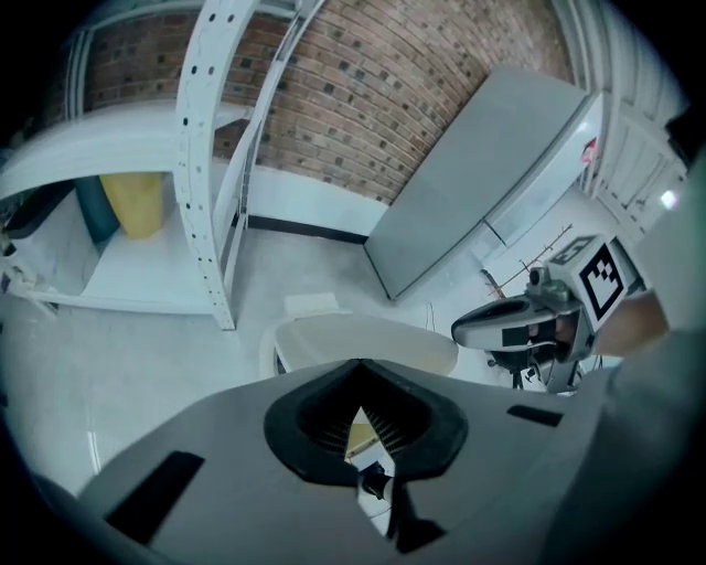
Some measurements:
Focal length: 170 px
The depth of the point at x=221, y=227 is 12.3 inches.
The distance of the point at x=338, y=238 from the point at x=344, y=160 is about 20.6 inches.
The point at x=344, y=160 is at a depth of 30.5 inches.
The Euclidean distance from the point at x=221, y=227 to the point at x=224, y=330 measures 16.0 inches.
